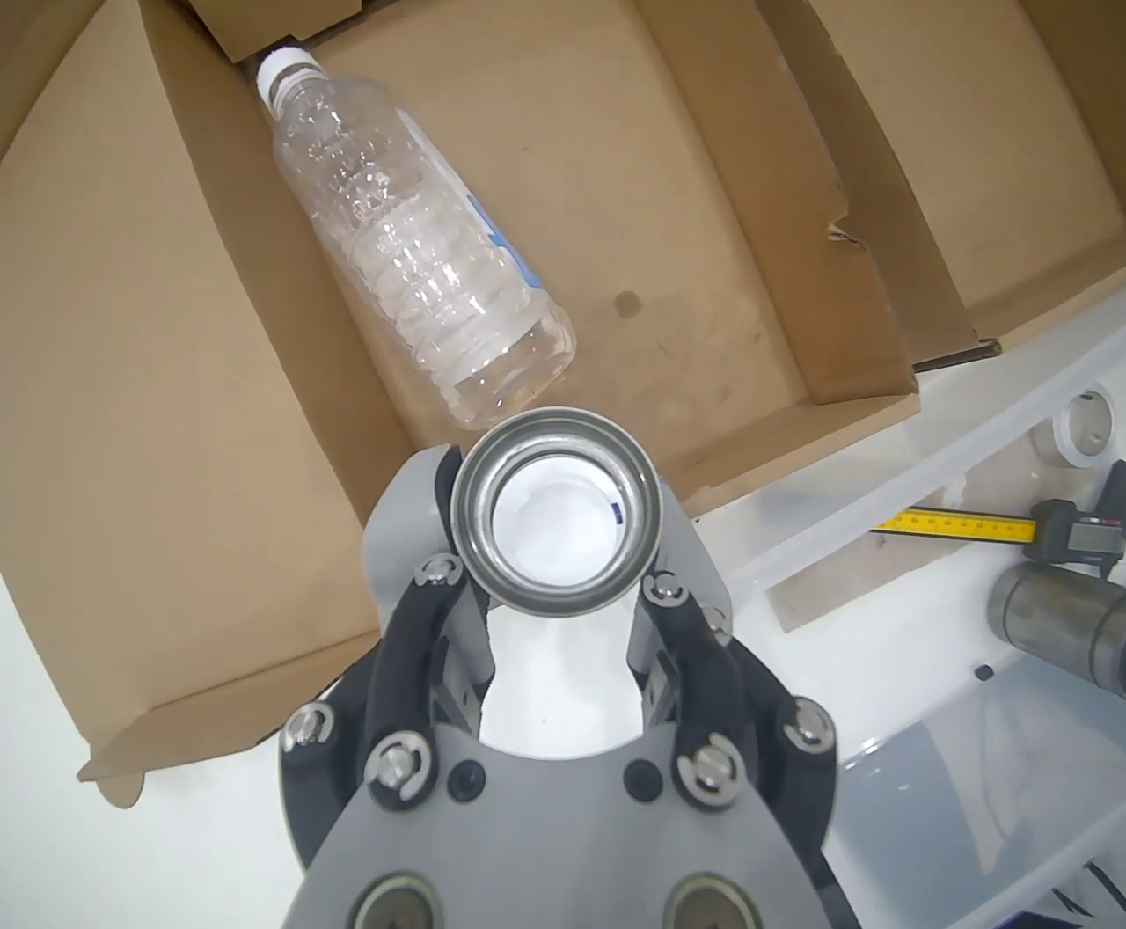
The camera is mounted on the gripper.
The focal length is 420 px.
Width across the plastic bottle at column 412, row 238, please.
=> 6.0 centimeters.
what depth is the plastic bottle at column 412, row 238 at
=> 15.8 centimeters.
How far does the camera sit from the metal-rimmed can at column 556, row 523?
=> 10.3 centimeters.
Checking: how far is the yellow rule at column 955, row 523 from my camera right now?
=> 21.7 centimeters.
